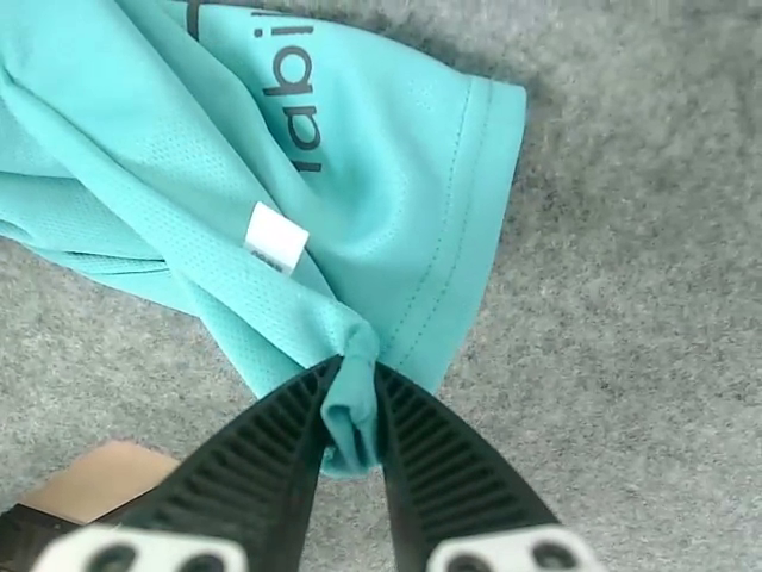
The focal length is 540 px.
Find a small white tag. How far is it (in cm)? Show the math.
Pixel: (276, 238)
Endpoints: (249, 223), (300, 256)
Apparent size = √((300 − 249)² + (256 − 223)²) = 61 px
True size ≈ 1.6 cm
Depth = focal length × true size / apparent size = 540 × 1.6 / 61 = 14.2 cm
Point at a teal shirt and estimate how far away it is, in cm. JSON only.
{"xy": [157, 118], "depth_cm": 14.2}
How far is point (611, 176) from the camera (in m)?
0.179
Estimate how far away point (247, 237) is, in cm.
14.5
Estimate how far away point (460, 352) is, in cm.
20.7
